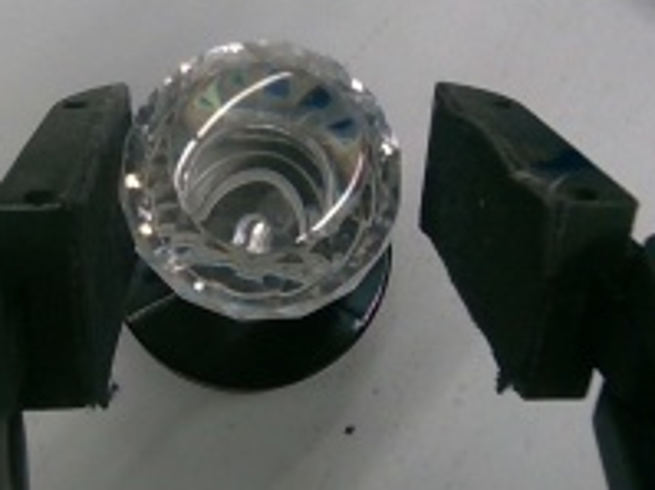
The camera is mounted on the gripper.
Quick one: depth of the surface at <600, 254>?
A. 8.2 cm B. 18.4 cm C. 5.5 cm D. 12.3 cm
A
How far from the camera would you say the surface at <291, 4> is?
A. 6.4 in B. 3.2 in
A
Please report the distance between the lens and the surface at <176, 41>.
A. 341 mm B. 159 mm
B
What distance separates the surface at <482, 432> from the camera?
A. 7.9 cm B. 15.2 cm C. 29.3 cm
B
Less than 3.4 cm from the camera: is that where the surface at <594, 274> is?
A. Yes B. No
B
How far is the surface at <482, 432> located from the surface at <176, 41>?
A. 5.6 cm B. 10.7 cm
B
